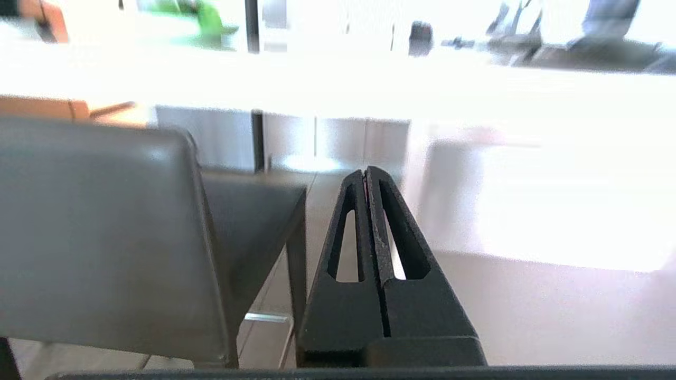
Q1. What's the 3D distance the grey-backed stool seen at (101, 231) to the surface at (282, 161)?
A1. 2018 millimeters.

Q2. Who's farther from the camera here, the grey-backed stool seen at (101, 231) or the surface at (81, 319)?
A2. The surface at (81, 319).

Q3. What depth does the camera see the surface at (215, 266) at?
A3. 326 millimeters.

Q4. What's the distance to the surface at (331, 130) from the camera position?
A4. 2163 millimeters.

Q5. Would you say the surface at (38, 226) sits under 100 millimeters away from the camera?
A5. No.

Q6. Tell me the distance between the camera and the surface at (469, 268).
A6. 641 millimeters.

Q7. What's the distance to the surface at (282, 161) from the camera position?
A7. 2293 millimeters.

